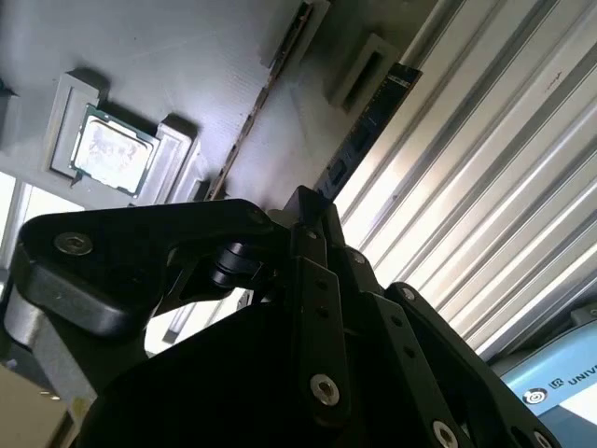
What's the range from the camera to the spot at (462, 299)?
about 10.4 inches
Which one is deeper in the image, the spot at (563, 335) or the ram near (358, 131)?
the spot at (563, 335)
Which one is deeper in the image, the spot at (177, 275) or the spot at (157, 143)?
the spot at (157, 143)
Out of the spot at (399, 71) and the spot at (442, 60), which is closer in?
the spot at (399, 71)
depth of the spot at (345, 357)
about 2.8 inches
